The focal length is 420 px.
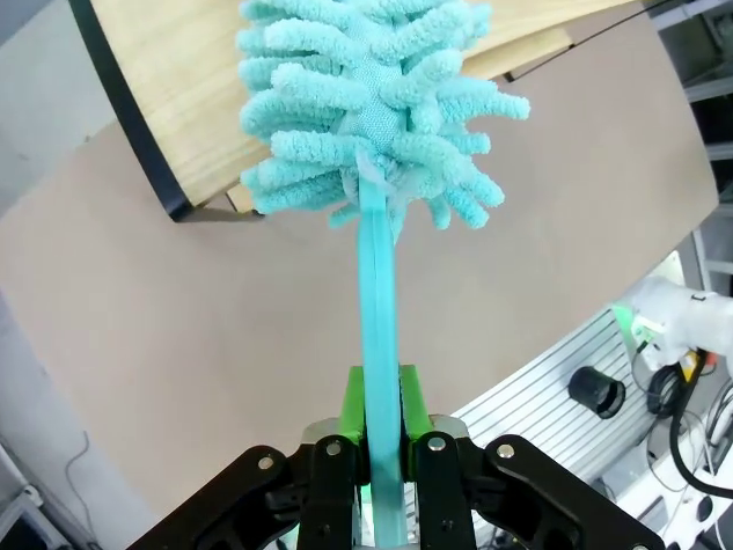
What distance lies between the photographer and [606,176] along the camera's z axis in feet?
1.900

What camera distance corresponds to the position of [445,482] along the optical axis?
0.089m

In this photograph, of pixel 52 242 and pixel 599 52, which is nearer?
pixel 52 242

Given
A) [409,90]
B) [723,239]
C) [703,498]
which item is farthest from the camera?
[723,239]

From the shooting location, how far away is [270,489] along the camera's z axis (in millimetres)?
92

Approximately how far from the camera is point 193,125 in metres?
0.162

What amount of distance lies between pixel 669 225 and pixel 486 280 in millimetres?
403

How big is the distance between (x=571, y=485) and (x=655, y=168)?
0.731 m

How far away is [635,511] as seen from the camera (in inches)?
30.01

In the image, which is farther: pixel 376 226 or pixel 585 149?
pixel 585 149

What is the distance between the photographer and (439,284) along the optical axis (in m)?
0.552

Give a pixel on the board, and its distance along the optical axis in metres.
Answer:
(171, 102), 0.160 metres

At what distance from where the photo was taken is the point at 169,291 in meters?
0.494

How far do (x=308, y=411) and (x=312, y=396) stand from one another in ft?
0.077

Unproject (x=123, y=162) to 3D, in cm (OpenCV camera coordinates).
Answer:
(-31.1, -14.6, 46.2)

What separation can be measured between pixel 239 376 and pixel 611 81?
73.8 centimetres

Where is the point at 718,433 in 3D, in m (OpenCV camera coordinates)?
(0.958, 0.420, 0.786)

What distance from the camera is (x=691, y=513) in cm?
83.7
